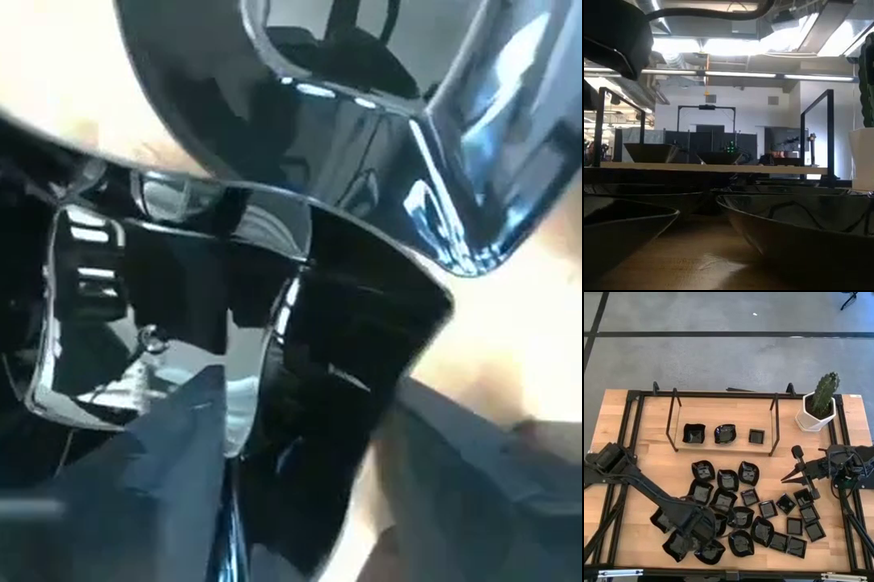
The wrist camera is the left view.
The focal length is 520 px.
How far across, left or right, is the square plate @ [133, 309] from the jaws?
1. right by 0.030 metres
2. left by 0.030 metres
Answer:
2
